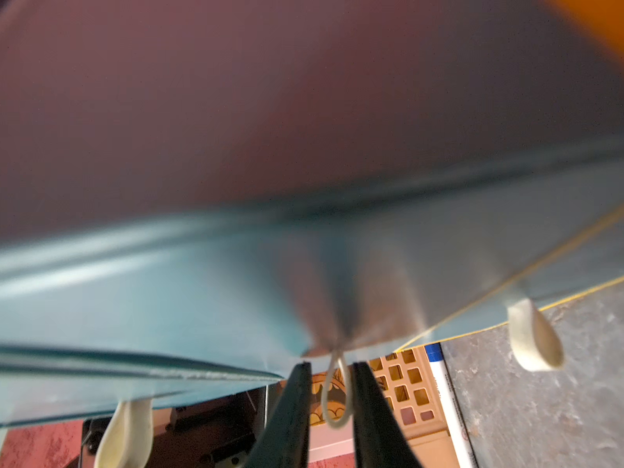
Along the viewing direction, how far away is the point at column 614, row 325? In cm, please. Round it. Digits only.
10
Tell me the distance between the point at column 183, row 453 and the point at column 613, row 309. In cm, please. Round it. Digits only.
27
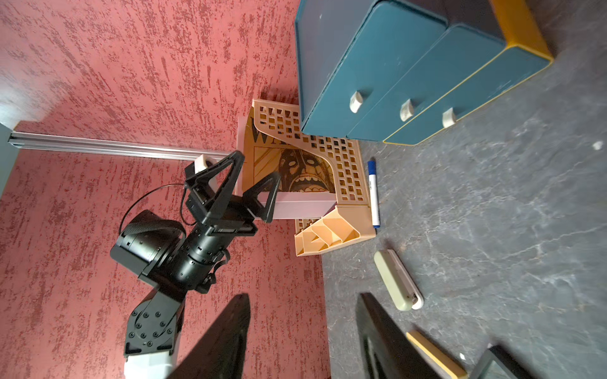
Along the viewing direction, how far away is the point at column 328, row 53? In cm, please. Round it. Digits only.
24
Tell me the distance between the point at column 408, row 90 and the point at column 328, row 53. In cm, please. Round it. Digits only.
10
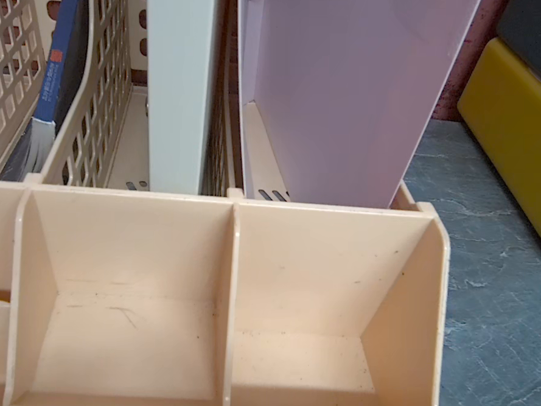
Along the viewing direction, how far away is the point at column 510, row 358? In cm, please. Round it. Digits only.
26
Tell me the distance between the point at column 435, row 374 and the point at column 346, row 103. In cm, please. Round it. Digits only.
13
